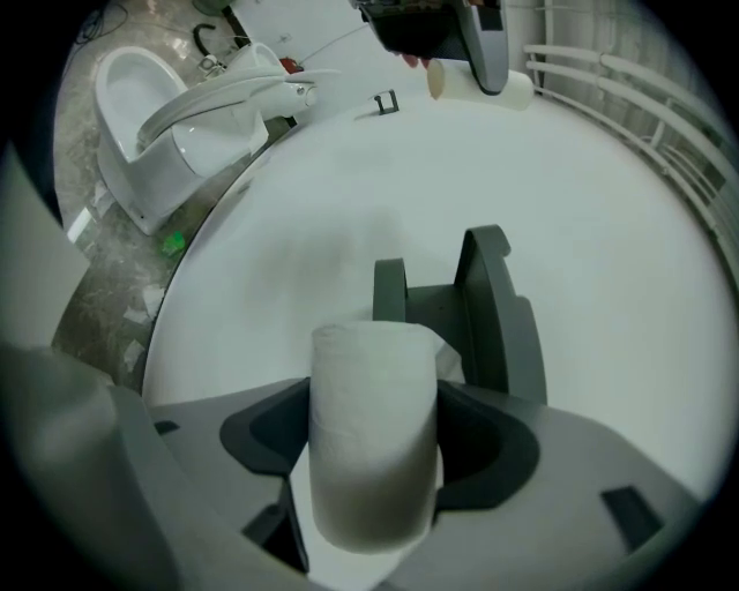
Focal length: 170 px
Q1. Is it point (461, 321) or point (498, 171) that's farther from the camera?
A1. point (498, 171)

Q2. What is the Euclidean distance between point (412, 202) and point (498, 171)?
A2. 0.191 metres

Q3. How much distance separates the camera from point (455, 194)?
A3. 0.240 metres

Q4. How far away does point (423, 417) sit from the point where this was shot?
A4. 0.067 metres

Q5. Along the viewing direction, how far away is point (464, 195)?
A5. 0.235 metres

